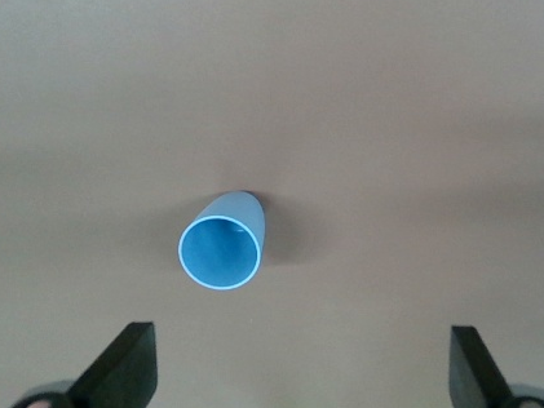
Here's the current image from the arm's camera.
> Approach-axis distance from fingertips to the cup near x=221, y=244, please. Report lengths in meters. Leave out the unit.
0.376
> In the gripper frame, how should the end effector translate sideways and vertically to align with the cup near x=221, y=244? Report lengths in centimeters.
left by 11.5 and down by 8.1
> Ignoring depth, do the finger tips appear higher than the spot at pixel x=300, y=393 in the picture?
yes
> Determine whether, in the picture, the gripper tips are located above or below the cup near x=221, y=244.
below
